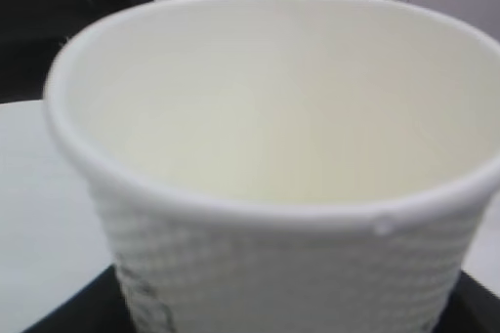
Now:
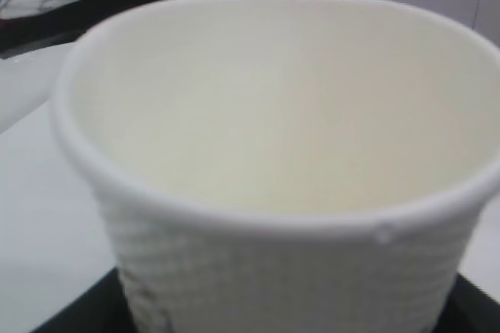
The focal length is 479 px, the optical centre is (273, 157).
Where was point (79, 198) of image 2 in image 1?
out of view
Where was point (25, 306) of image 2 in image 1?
out of view
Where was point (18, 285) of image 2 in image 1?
out of view
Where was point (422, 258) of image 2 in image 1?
on the gripper
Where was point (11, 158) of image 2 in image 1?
out of view
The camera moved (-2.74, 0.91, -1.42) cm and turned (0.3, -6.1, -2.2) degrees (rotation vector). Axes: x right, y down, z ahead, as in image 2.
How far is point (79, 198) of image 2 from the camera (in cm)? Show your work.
In image 1: out of view, so can't triangulate
Depth by eye ≈ 43.5 cm
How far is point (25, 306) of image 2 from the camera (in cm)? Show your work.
In image 1: out of view, so can't triangulate
Depth by eye ≈ 32.4 cm
